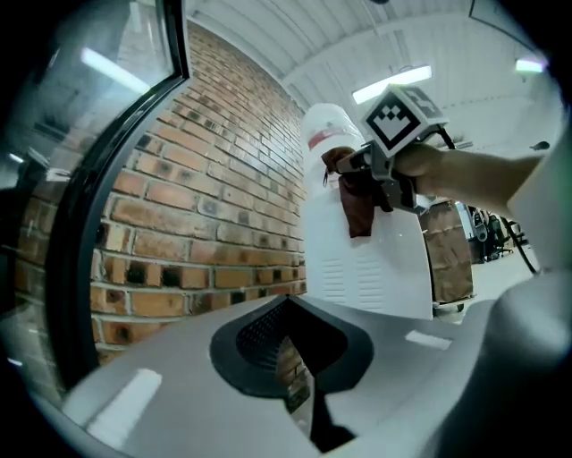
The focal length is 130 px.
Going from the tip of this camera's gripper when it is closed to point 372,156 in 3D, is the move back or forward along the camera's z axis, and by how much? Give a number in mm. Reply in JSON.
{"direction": "forward", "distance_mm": 41}

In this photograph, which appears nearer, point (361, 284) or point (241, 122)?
point (361, 284)

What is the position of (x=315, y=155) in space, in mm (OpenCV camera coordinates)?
(107, -252, 425)

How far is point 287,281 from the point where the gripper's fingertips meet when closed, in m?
0.409

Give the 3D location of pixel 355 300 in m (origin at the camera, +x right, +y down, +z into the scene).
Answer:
(0.150, 0.153, 0.248)

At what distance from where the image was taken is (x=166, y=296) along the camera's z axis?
20.5 cm

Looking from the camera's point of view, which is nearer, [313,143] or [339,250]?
[339,250]

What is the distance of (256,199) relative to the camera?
0.464 meters

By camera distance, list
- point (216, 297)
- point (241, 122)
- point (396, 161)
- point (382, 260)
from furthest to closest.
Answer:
point (241, 122) → point (216, 297) → point (382, 260) → point (396, 161)

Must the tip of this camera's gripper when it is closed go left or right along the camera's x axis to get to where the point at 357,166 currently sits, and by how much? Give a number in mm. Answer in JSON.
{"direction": "right", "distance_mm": 113}

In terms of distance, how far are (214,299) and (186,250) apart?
0.432 feet

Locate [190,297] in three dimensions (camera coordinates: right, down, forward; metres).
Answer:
(-0.207, 0.153, 0.242)

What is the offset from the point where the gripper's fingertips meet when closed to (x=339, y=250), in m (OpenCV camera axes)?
(0.117, -0.001, 0.185)

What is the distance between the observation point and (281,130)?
0.763m

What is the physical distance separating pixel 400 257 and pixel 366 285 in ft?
0.294

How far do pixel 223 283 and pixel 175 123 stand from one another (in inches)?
18.87

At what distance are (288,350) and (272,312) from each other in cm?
50.4

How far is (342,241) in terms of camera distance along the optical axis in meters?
0.294

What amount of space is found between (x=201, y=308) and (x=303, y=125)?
0.738 meters

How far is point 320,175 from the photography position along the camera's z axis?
0.403m

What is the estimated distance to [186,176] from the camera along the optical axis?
289mm

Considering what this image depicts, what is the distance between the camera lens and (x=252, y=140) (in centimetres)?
51.8

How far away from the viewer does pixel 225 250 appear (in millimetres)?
338

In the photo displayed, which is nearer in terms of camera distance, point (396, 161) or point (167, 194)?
point (396, 161)

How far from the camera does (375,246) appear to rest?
24.8 cm

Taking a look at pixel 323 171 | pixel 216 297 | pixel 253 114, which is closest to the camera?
pixel 216 297

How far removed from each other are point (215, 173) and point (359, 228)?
410 mm
